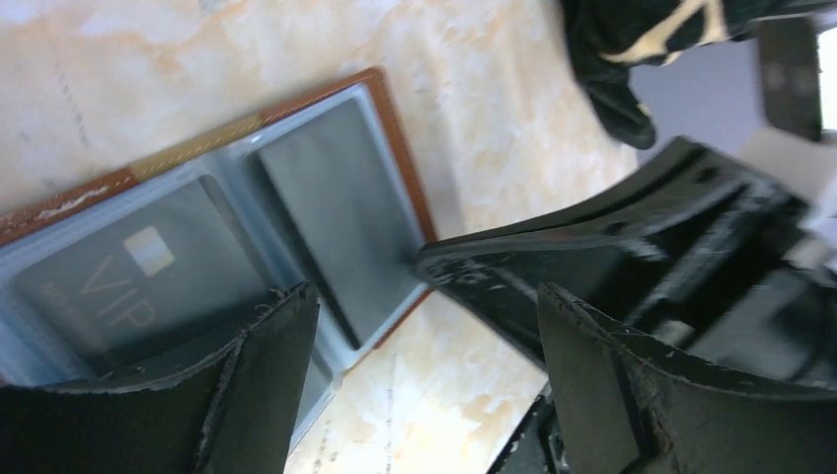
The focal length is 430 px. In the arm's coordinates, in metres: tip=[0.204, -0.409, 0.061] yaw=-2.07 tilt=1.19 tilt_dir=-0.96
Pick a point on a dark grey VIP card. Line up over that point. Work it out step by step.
Dark grey VIP card: at (158, 278)
Where the gripper would land: (366, 291)
Gap right in the picture ≈ -0.075 m
Gap up in the picture ≈ 0.004 m
Picture right, in the arm's axes = (cos(yaw), sin(yaw)) = (cos(-2.07), sin(-2.07)) = (-0.479, -0.878)
Picture up, in the arm's axes = (-sin(yaw), cos(yaw)) = (0.878, -0.479)
Move = gap right * picture right + gap up * picture up = -0.075 * (-0.479, -0.878) + 0.004 * (0.878, -0.479) = (0.039, 0.064) m
Goal = tip + move = (0.204, -0.409) + (0.039, 0.064) = (0.243, -0.345) m
Distance to move = sqrt(0.039^2 + 0.064^2) = 0.075 m
Lined up to begin with (within 0.02 m)? 0.075 >= 0.02, so no
